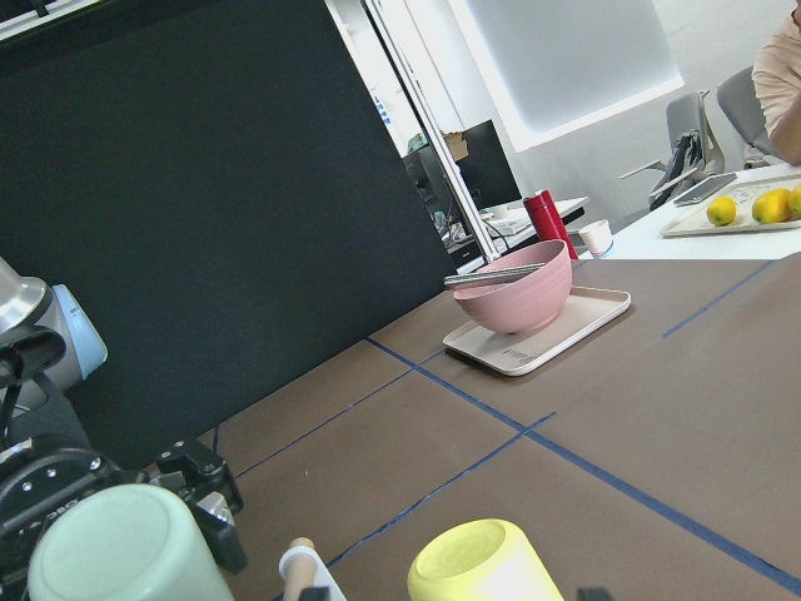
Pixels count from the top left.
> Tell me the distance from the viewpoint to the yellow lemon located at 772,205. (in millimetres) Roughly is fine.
1087mm
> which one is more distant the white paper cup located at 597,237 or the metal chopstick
The white paper cup
